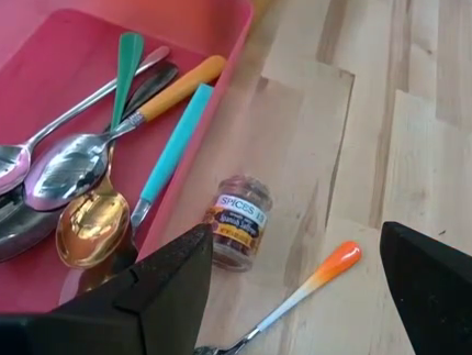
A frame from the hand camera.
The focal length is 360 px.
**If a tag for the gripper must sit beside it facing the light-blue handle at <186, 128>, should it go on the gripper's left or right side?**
Left

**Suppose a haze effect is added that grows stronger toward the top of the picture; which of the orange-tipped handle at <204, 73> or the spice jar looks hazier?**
The orange-tipped handle

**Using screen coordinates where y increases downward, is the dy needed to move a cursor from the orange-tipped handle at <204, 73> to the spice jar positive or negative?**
Positive

